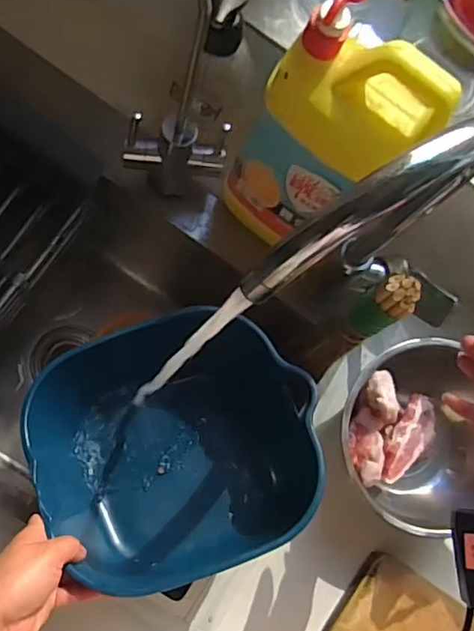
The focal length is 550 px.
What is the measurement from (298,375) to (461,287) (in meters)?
0.336

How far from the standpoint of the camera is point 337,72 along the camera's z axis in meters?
0.489

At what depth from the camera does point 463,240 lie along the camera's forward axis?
2.229 ft

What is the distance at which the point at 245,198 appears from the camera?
618 millimetres

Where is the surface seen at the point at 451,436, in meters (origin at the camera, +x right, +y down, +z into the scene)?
(0.244, 0.146, 0.645)

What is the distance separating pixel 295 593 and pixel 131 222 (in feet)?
1.628

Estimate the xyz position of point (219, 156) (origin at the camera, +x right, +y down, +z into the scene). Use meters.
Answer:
(-0.023, -0.157, 0.622)

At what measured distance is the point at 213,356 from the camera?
1.795ft

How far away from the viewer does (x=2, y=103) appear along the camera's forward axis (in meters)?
0.661

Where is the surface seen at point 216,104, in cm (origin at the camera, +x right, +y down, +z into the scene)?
(-2.6, -19.8, 59.8)

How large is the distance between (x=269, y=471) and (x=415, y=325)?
0.269 meters

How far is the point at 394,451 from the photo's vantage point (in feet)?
1.935

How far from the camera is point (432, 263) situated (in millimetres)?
718

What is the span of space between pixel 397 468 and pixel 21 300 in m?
0.460

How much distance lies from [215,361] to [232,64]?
271mm

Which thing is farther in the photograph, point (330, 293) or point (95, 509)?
point (330, 293)

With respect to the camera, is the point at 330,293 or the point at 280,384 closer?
the point at 280,384

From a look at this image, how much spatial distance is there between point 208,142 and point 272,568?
0.460 metres

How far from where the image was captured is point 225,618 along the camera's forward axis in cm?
54.5

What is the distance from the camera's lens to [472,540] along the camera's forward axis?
1.258ft
